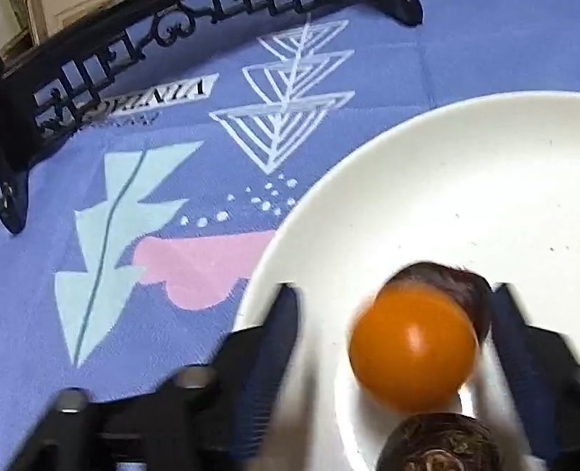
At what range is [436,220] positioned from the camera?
183mm

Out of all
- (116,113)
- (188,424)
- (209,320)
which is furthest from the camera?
(116,113)

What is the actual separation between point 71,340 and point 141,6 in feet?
0.826

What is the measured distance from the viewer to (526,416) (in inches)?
3.19

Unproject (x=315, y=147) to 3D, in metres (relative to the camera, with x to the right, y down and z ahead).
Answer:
(0.014, -0.052, 0.255)

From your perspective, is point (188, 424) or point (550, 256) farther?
point (550, 256)

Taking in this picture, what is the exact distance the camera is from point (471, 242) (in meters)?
0.176

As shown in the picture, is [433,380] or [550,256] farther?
[550,256]

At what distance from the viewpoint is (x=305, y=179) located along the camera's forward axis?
0.785 feet

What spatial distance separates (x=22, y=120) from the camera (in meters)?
0.323

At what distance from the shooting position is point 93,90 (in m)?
0.337

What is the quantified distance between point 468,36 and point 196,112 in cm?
21.9

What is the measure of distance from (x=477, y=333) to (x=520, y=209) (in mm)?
73

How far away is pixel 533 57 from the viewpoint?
0.253 m

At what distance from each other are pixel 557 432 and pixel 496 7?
0.364 meters

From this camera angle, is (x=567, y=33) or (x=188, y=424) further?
(x=567, y=33)

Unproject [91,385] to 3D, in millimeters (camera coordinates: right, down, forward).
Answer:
(-105, 77, 198)

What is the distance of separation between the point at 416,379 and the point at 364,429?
0.044m

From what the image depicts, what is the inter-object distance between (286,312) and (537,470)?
0.332 ft

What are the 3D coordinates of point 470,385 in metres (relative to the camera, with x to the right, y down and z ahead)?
(0.063, 0.057, 0.142)

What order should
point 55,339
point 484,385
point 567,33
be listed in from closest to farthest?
point 484,385 → point 55,339 → point 567,33

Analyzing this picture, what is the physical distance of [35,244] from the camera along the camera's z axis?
0.931ft

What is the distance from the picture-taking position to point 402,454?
4.57 inches
